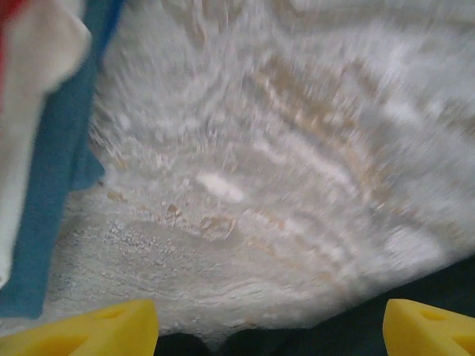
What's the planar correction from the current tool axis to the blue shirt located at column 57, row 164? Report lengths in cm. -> Go 10.0 centimetres left and 2.1 centimetres up.
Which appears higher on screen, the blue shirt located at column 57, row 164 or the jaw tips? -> In the photo, the blue shirt located at column 57, row 164 appears higher than the jaw tips.
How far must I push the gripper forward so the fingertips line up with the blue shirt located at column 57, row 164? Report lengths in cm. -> 7.2 centimetres or so.
